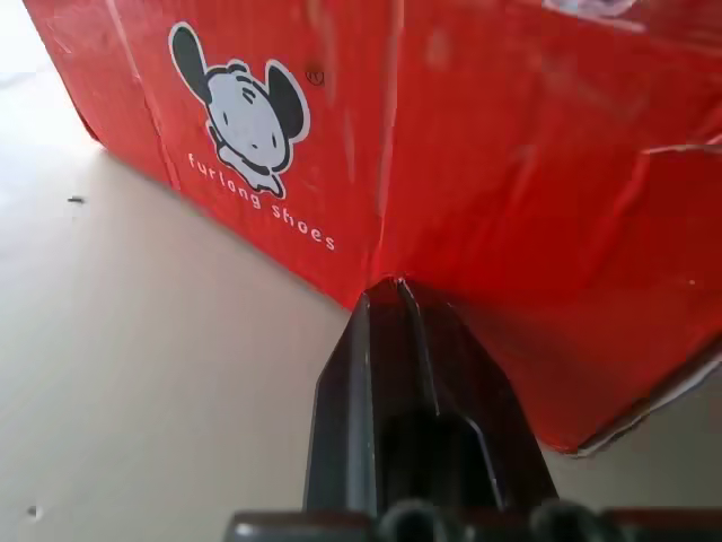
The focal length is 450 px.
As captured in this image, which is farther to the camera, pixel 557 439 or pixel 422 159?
pixel 557 439

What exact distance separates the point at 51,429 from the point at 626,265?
0.404 ft

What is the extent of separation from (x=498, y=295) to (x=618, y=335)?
2.1cm

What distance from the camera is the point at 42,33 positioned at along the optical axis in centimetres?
14.2

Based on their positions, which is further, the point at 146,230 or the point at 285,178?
the point at 146,230

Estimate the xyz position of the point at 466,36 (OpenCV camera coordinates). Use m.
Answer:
(0.014, -0.030, 0.057)

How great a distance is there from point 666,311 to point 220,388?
9.5cm

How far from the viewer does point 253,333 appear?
12.1 centimetres

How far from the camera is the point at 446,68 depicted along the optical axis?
0.202 ft

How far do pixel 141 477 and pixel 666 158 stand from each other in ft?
0.368

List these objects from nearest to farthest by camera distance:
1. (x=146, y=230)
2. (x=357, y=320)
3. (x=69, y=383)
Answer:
1. (x=357, y=320)
2. (x=69, y=383)
3. (x=146, y=230)

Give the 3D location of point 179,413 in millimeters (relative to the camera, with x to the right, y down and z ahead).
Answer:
(-44, 34, 106)

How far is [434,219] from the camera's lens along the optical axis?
3.20 inches

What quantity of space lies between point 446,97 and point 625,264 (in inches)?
1.37

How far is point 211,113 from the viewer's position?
0.108m

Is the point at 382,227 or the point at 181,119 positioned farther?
the point at 181,119

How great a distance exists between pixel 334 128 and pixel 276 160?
0.023 m

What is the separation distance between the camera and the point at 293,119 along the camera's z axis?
9.0 cm

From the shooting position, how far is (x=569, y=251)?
0.067m

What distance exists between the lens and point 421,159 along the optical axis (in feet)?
0.244

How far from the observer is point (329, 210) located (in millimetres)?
101

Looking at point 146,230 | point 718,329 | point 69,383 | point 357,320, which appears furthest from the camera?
point 146,230

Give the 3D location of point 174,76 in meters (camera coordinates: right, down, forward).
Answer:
(-0.046, -0.048, 0.108)
